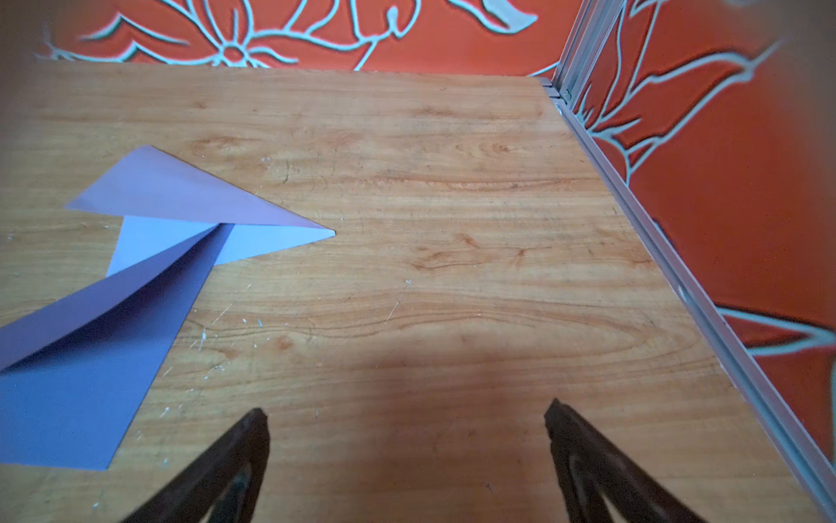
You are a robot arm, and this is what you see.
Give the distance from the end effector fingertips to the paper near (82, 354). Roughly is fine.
about 7 inches

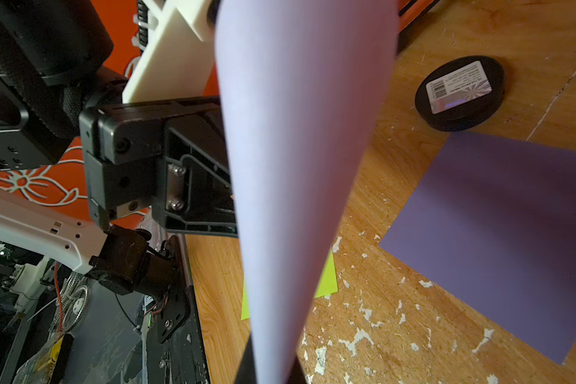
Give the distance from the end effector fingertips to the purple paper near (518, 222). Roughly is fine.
about 10 inches

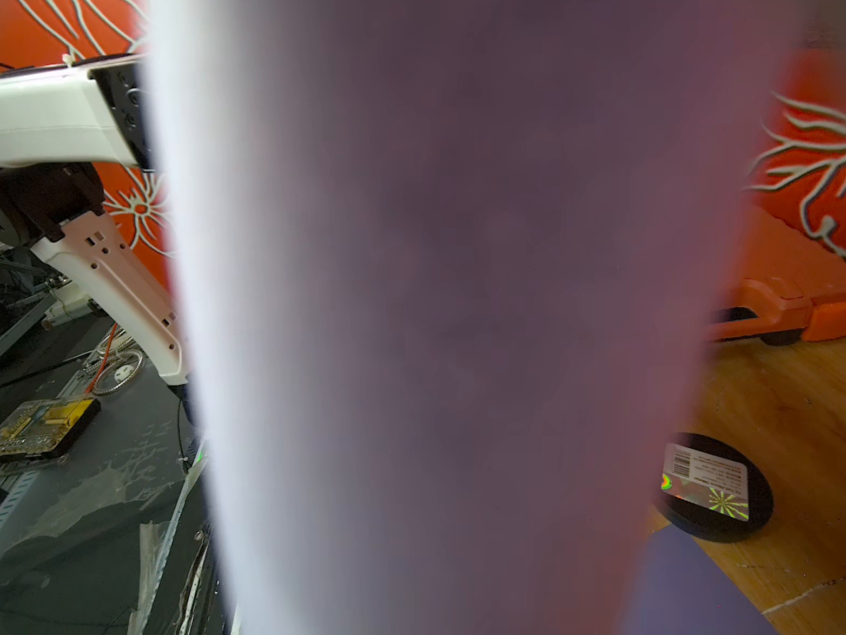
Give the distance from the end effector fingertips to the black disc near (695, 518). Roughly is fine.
about 14 inches

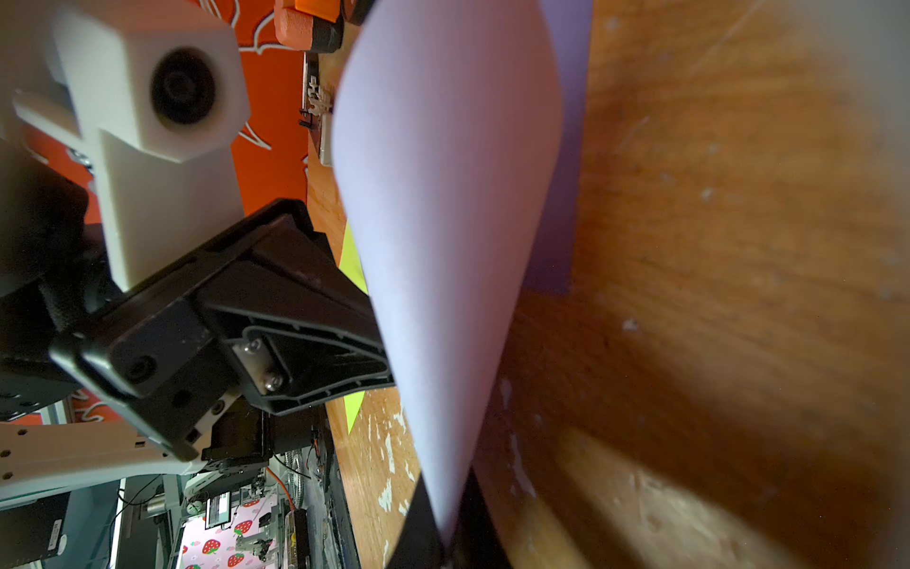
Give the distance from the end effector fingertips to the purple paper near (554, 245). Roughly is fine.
about 3 inches

